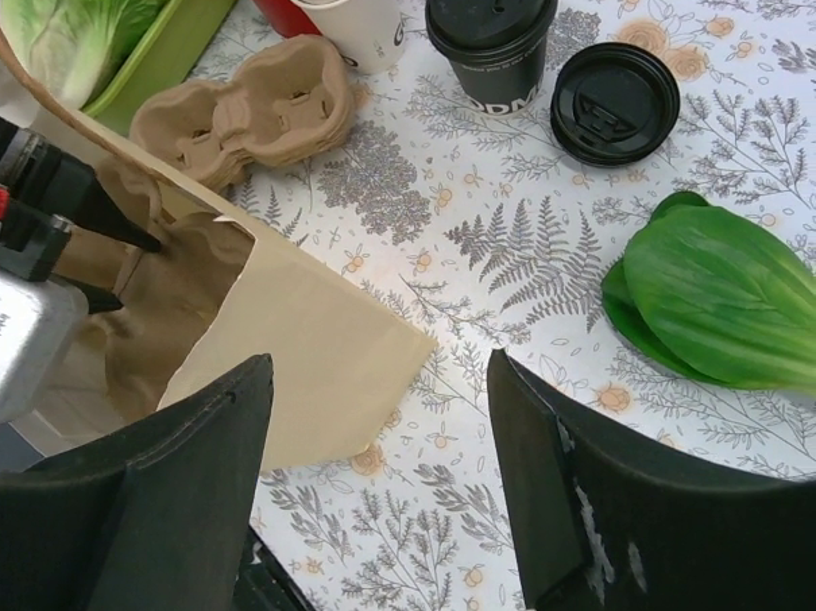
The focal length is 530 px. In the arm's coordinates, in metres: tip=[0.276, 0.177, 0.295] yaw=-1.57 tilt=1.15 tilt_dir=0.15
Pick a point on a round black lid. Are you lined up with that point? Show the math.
Round black lid: pixel (479, 8)
Spot straight below the gripper: (497, 409)
Gap right in the image ≈ 0.015 m, ignoring height (the point only appears left of the landing spot because of the viewpoint)
Gap up in the image ≈ 0.258 m
Image right, in the arm's axes = (cos(yaw), sin(yaw)) = (cos(-1.57), sin(-1.57)) = (0.001, -1.000)
Image up, in the arm's axes = (-sin(yaw), cos(yaw)) = (1.000, 0.001)
Move = gap right * image right + gap up * image up = 0.015 * (0.001, -1.000) + 0.258 * (1.000, 0.001) = (0.258, -0.015) m
New position = tip + move = (0.276, 0.177) + (0.258, -0.015) = (0.534, 0.162) m
Distance to move = sqrt(0.258^2 + (-0.015)^2) = 0.258 m
Lined up (within 0.02 m)? 0.258 >= 0.02, so no
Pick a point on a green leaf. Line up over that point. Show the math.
Green leaf: pixel (718, 286)
Spot straight below the gripper: (497, 409)
Gap right in the image ≈ 0.144 m
Gap up in the image ≈ 0.069 m
Image right, in the arm's axes = (cos(yaw), sin(yaw)) = (cos(-1.57), sin(-1.57)) = (0.001, -1.000)
Image up, in the arm's axes = (-sin(yaw), cos(yaw)) = (1.000, 0.001)
Move = gap right * image right + gap up * image up = 0.144 * (0.001, -1.000) + 0.069 * (1.000, 0.001) = (0.069, -0.144) m
New position = tip + move = (0.276, 0.177) + (0.069, -0.144) = (0.345, 0.033) m
Distance to move = sqrt(0.069^2 + (-0.144)^2) = 0.160 m
Lined up to begin with (within 0.02 m)? 0.160 >= 0.02, so no
